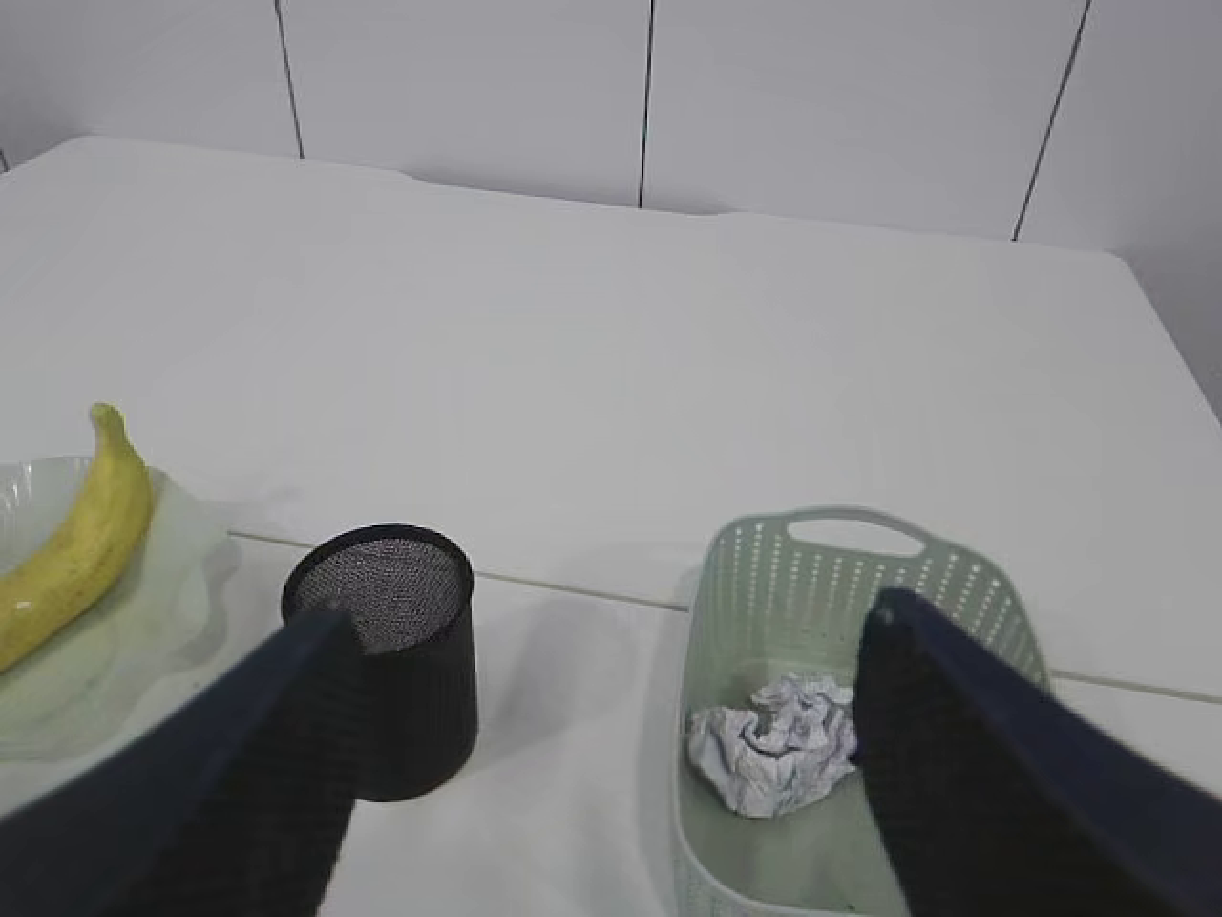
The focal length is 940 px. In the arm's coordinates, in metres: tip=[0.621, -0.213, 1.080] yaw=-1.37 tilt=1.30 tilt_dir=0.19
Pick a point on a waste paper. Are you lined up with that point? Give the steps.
Waste paper: at (776, 746)
Going straight down, the gripper lands: below the image
Gap right in the image ≈ 0.093 m
Gap up in the image ≈ 0.156 m
Image right, in the arm's axes = (cos(yaw), sin(yaw)) = (cos(-1.37), sin(-1.37)) = (0.199, -0.980)
Image up, in the arm's axes = (-sin(yaw), cos(yaw)) = (0.980, 0.199)
Move = gap right * image right + gap up * image up = 0.093 * (0.199, -0.980) + 0.156 * (0.980, 0.199) = (0.171, -0.060) m
Goal = tip + move = (0.621, -0.213) + (0.171, -0.060) = (0.792, -0.273) m
Length of the move = sqrt(0.171^2 + (-0.060)^2) = 0.181 m
Lined up (within 0.02 m)? 0.181 >= 0.02, so no
